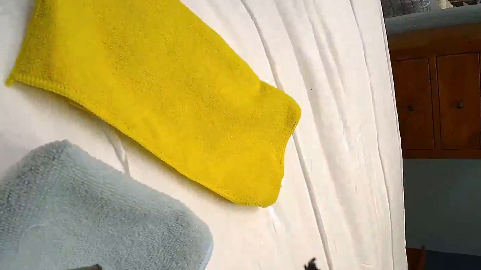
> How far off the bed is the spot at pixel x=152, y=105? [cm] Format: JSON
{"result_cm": 0.0}
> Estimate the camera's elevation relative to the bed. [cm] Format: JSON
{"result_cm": 19.4}
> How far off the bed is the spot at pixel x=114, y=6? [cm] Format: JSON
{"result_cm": 0.0}
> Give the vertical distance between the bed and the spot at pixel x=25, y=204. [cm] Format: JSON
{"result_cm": 3.2}
